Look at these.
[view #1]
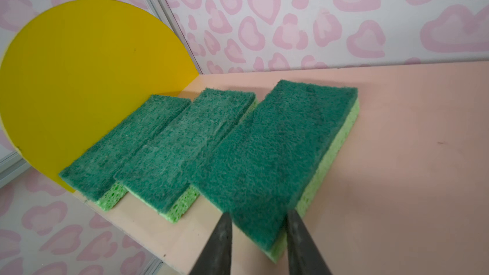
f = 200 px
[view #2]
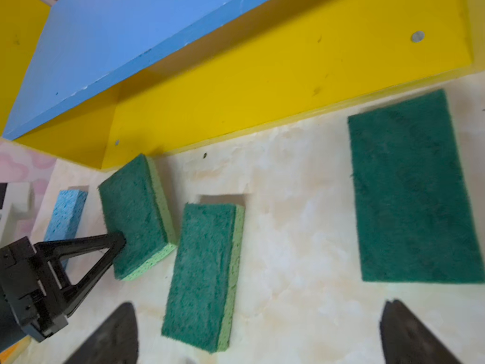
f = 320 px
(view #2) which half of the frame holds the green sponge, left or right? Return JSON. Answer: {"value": "right"}
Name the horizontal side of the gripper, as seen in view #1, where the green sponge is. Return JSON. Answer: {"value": "left"}
